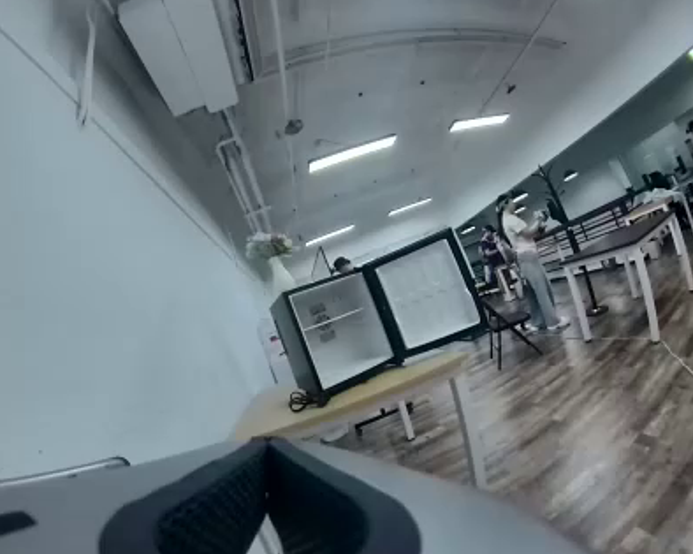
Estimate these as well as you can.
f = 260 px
### What's the range from the camera to pixel (238, 176)? No need to be exact.
~2.6 m

### Distance of pixel (143, 190) from camera < 0.5 m? (yes/no)
no

### Find out if pixel (379, 108) is farther than 3 m from the camera
(yes/no)
yes

### Determine whether pixel (303, 215) is positioned at a distance of less than 3 m from the camera. (yes/no)
no

### Estimate how far from the lens pixel (46, 204) is. No need to be exact.
~0.4 m

### So how far away from us is pixel (57, 123) in this picture? No need to be exact.
~0.5 m

### From the viewpoint of this shot, is pixel (428, 396) under 4.2 m away? (yes/no)
yes

### What distance separates pixel (143, 190) from pixel (46, 204)? No need to be exact.
~0.8 m

